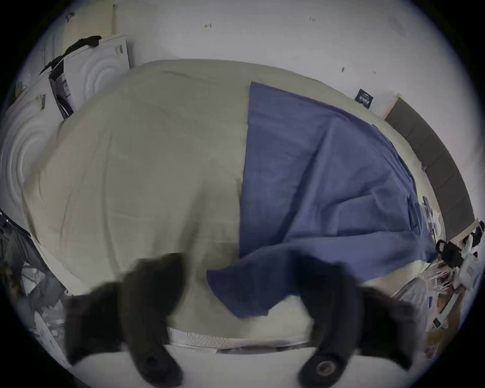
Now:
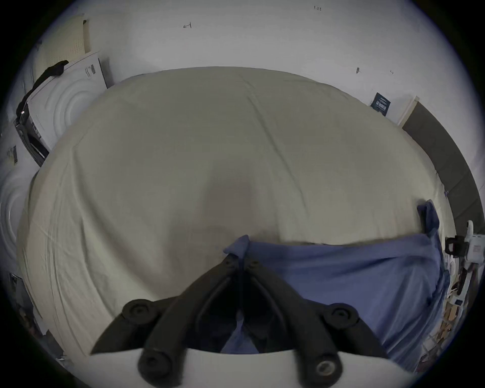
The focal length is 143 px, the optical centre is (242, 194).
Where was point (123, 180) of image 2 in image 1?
[198, 95]
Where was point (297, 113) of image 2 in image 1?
[287, 88]
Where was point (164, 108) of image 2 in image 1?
[208, 76]
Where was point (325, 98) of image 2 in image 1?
[310, 86]
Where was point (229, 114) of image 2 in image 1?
[249, 83]
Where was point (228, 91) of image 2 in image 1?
[245, 74]
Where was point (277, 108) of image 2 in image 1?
[275, 84]
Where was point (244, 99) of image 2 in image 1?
[256, 79]
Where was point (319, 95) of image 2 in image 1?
[305, 84]
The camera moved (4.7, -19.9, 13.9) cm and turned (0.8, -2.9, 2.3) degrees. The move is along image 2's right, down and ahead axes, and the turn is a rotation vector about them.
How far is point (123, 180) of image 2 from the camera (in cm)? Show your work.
Match in image 1: (198, 95)
Lens distortion: too large to triangulate
Depth ≈ 13.2 cm
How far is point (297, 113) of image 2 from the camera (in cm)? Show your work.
Match in image 1: (287, 88)
Lens distortion: too large to triangulate
Depth ≈ 24.0 cm
